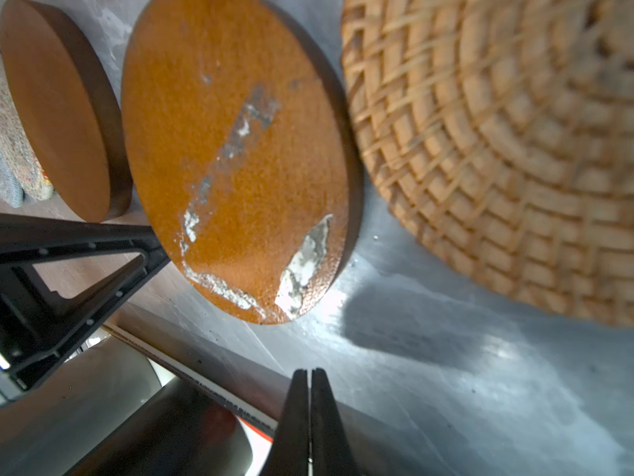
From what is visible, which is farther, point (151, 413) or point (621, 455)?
point (151, 413)

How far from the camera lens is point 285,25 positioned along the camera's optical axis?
63mm

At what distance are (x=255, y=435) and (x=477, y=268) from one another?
0.17m

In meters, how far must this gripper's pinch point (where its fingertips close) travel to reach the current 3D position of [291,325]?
0.03

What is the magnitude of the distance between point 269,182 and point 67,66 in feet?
0.39

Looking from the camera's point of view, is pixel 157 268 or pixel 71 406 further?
pixel 71 406

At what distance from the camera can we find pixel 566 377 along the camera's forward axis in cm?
6.9

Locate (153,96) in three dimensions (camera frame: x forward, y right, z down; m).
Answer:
(0.094, -0.059, -0.048)

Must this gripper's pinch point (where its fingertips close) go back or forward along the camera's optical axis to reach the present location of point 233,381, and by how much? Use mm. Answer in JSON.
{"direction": "forward", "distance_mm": 70}

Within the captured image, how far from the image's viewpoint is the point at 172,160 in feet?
0.33

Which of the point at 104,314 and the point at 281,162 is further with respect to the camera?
the point at 104,314

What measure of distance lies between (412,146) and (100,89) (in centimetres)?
14.3

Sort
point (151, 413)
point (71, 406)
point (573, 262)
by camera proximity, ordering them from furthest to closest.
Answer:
point (71, 406)
point (151, 413)
point (573, 262)

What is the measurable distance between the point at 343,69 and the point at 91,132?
0.436 feet

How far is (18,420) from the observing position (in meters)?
0.17

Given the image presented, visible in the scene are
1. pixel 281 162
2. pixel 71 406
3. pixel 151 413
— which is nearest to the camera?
pixel 281 162

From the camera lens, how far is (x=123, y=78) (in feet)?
0.32

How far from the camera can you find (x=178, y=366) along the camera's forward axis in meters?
0.17

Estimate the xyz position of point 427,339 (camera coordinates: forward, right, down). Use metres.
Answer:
(0.086, 0.035, 0.030)

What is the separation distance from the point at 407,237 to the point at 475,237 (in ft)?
0.06

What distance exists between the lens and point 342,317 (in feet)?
0.33

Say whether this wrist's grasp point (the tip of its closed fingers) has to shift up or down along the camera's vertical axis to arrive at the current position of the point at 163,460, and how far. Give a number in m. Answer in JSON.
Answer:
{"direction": "down", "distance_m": 0.065}

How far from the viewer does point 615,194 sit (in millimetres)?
49

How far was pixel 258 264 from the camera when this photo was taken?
0.10m

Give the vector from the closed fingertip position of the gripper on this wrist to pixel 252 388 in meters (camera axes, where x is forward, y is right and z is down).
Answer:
(0.061, -0.035, 0.034)

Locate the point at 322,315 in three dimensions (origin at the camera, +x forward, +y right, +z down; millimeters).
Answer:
(106, 2, 29)
